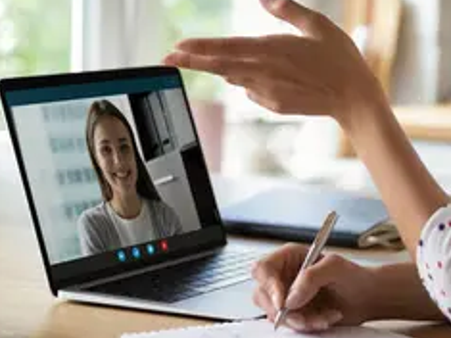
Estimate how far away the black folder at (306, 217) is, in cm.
195.5
